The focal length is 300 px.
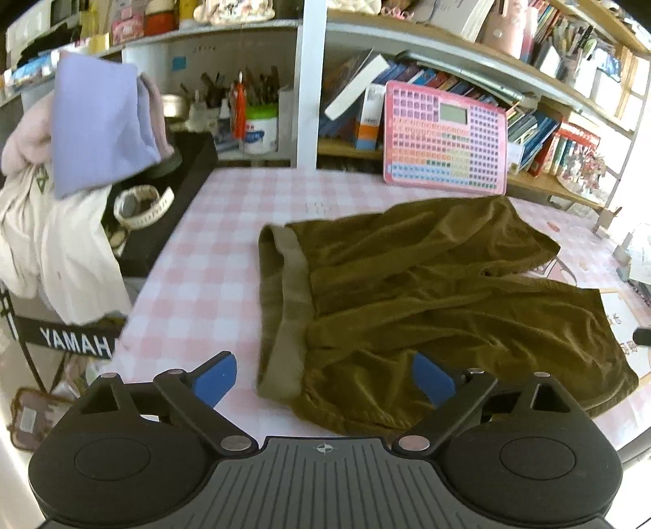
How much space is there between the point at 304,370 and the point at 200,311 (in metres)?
0.141

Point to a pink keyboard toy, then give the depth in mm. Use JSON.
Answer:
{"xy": [445, 136], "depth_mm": 545}

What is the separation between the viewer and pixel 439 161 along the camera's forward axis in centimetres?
56.1

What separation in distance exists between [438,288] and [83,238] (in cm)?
46.1

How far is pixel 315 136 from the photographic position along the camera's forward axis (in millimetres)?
541

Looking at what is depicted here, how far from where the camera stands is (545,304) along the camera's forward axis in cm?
34.9

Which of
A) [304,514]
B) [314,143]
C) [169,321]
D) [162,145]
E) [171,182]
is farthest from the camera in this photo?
[314,143]

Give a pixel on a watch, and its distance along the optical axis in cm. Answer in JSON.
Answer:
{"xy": [142, 203], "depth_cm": 39.5}

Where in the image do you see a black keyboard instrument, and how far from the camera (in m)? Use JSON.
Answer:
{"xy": [167, 234], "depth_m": 0.393}

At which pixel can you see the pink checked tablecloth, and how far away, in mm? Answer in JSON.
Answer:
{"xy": [211, 276], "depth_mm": 346}

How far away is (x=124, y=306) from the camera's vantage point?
359 millimetres

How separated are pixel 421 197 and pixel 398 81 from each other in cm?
24.2

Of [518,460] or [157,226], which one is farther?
[157,226]

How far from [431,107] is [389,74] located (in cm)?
11.5

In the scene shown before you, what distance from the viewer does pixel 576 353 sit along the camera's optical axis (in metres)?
0.280

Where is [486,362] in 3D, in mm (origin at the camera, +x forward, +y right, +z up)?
(269, 162, -82)

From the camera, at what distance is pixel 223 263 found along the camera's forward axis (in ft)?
1.192

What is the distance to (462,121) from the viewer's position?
1.768 ft

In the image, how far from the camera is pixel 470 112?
1.752 feet

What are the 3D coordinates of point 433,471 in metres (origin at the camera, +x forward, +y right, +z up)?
(0.049, 0.021, -0.038)

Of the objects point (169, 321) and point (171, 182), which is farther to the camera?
point (171, 182)
